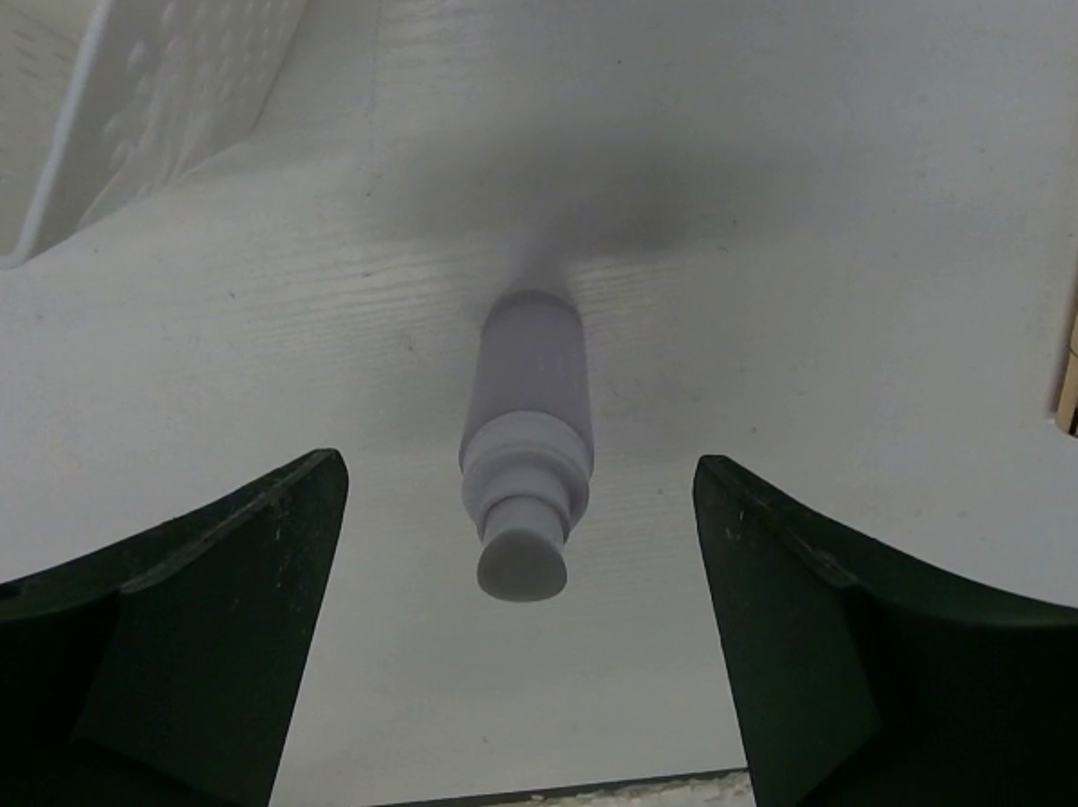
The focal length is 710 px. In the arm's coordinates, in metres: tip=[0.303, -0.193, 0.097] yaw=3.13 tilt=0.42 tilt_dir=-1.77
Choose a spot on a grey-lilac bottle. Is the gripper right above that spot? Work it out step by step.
Grey-lilac bottle: at (526, 455)
Going straight down, the gripper lands at: (519, 465)
Gap right in the image ≈ 0.001 m
Gap up in the image ≈ 0.005 m
Image right, in the arm's axes = (cos(yaw), sin(yaw)) = (cos(3.13), sin(3.13)) = (-1.000, 0.012)
Image up, in the arm's axes = (-sin(yaw), cos(yaw)) = (-0.012, -1.000)
Move = gap right × image right + gap up × image up = 0.001 × (-1.000, 0.012) + 0.005 × (-0.012, -1.000) = (-0.001, -0.005) m
New position = tip + move = (0.303, -0.193) + (-0.001, -0.005) = (0.302, -0.198) m
Distance to move = √((-0.001)² + (-0.005)²) = 0.005 m
Lined up (within 0.02 m)? 0.005 < 0.02, so yes
